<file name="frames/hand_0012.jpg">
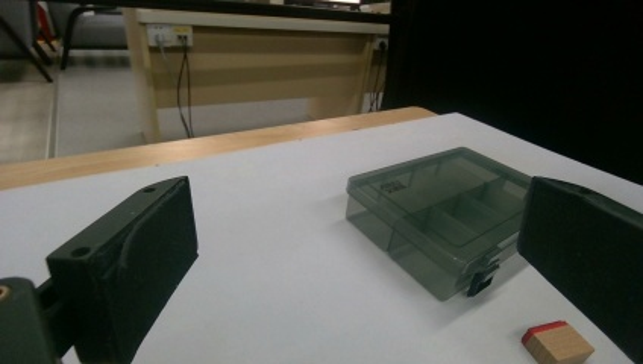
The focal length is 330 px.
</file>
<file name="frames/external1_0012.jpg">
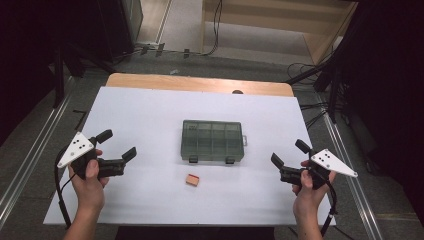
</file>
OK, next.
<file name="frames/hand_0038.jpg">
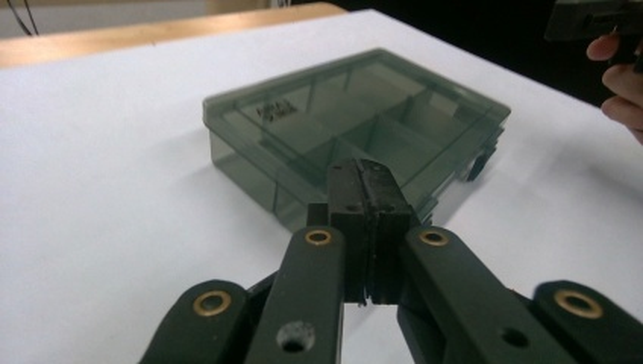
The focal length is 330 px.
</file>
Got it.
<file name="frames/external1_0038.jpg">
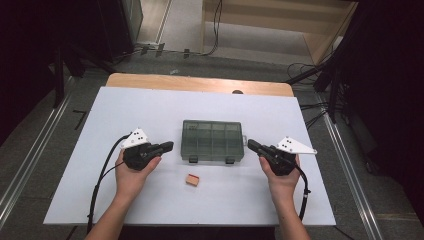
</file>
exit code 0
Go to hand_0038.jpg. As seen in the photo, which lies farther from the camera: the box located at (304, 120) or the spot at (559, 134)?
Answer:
The spot at (559, 134).
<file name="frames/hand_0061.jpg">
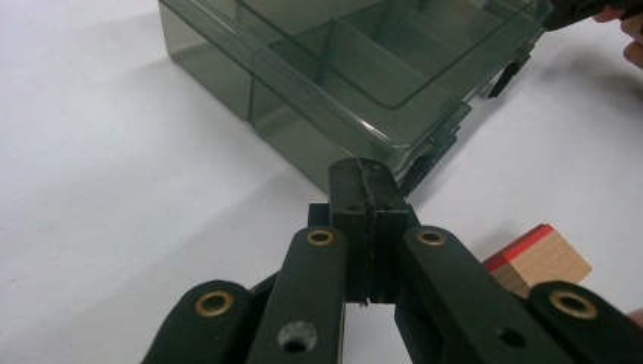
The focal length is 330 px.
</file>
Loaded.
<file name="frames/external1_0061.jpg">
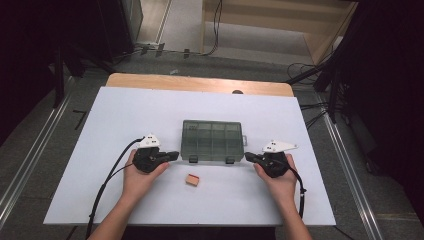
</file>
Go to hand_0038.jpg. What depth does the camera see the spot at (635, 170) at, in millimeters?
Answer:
329 mm.
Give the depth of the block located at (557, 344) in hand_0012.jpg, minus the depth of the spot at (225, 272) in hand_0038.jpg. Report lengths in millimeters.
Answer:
55 mm.
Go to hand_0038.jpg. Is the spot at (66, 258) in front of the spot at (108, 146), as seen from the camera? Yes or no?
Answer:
Yes.
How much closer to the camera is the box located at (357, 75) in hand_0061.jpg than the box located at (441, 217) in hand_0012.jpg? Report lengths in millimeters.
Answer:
139 mm.
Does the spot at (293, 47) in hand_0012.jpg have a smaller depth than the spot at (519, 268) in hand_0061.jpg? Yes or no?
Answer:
No.
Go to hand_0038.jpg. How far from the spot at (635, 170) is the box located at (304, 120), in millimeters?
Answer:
352 mm.
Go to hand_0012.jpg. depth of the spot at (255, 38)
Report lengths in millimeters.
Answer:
1539 mm.
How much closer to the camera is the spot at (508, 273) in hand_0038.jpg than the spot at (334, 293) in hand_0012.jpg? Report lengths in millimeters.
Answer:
55 mm.
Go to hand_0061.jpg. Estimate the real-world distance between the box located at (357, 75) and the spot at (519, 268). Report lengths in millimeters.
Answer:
102 mm.
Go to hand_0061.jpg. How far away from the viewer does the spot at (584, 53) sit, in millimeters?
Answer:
301 mm.
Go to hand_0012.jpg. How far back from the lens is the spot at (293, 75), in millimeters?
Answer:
1735 mm.
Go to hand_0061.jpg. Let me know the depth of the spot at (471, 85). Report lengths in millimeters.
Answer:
134 mm.
